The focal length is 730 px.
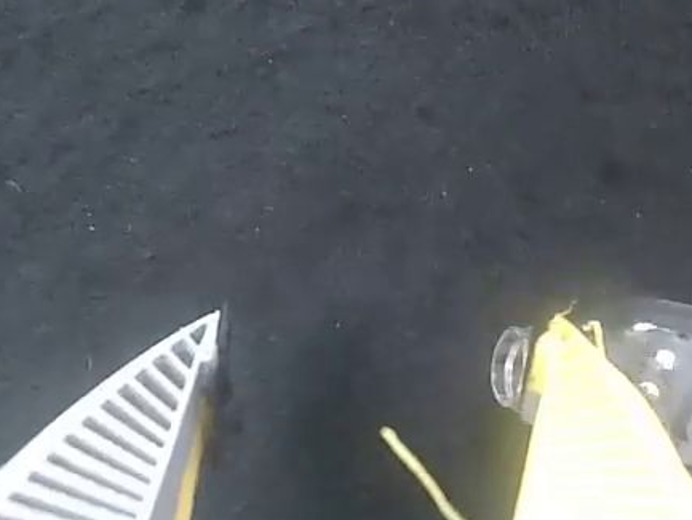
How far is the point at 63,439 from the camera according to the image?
97 millimetres

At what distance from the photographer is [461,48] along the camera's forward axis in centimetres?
19.5

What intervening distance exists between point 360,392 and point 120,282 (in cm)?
6.2

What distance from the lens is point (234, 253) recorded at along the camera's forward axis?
0.17 metres

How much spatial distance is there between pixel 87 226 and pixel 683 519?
133 mm

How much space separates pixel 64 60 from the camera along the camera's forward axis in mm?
172

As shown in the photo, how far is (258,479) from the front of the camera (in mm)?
165

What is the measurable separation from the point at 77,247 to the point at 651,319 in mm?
125

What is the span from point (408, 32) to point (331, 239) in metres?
0.06

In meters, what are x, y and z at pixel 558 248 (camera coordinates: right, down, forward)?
(0.054, -0.003, 0.189)

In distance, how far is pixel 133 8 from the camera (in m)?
0.18

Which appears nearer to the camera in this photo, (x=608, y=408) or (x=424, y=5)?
(x=608, y=408)

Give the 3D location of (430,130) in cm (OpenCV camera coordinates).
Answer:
(2.2, -3.4, 18.9)

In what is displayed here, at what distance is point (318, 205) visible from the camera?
179 mm

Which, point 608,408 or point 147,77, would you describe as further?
point 147,77

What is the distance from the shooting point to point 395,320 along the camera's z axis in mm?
178

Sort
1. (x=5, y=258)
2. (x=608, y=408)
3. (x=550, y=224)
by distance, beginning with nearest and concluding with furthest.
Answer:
(x=608, y=408) → (x=5, y=258) → (x=550, y=224)

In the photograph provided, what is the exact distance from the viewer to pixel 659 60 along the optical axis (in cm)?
20.7

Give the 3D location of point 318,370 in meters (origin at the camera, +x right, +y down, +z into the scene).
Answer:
(-0.006, 0.026, 0.172)

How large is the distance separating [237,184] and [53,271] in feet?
0.15

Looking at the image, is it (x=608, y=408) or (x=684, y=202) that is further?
(x=684, y=202)

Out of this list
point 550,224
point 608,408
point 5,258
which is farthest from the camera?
point 550,224

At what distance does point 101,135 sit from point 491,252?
10.0cm
